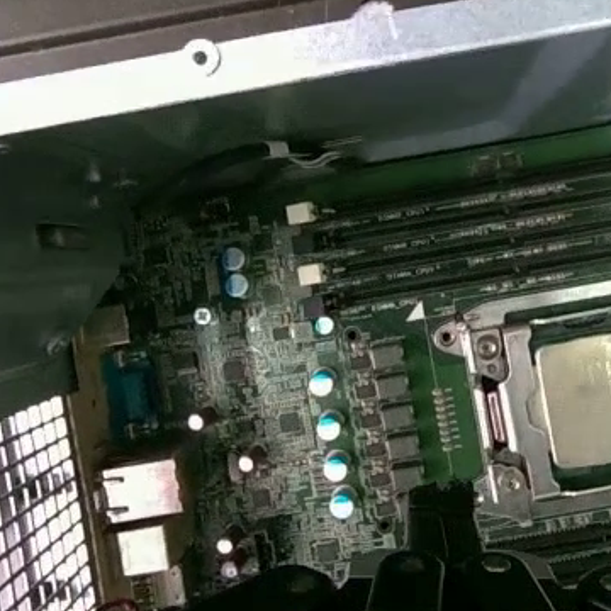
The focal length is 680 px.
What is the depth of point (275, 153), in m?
0.191
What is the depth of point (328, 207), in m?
0.231
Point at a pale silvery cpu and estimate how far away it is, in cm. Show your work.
Location: (605, 397)
Edge pixels: (591, 335), (610, 462)
Apparent span = √((610 - 591)² + (462 - 335)²) = 128 px
Actual span ≈ 4.3 cm
Depth = focal length × actual span / apparent span = 680 × 4.3 / 128 = 22.8 cm
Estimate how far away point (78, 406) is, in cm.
20.3
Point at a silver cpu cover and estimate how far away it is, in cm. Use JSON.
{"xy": [511, 409], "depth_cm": 22.5}
